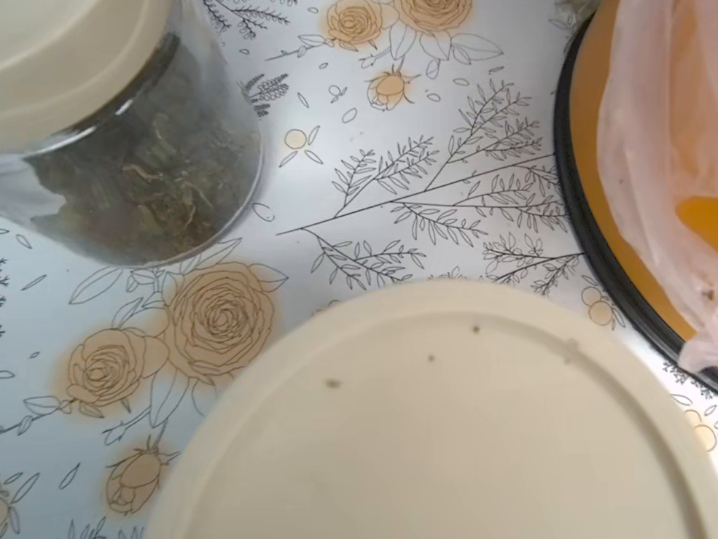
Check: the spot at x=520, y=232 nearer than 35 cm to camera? yes
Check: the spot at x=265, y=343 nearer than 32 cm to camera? yes
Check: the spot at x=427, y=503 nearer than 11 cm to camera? yes
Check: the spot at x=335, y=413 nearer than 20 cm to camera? yes
